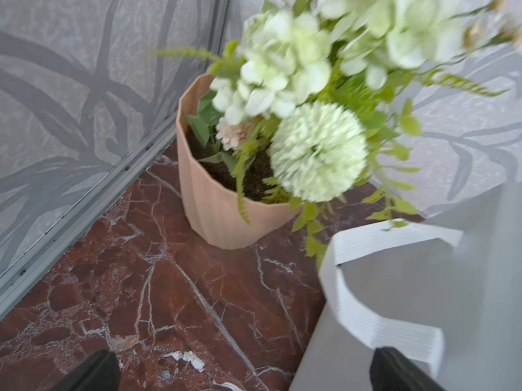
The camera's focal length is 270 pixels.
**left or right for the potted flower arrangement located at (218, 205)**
left

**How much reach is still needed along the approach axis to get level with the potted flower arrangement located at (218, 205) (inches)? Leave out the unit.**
7.9

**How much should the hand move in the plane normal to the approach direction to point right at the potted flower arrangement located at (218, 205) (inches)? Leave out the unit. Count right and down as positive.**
-1.1, 1.5

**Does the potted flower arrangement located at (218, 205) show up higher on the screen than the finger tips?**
yes

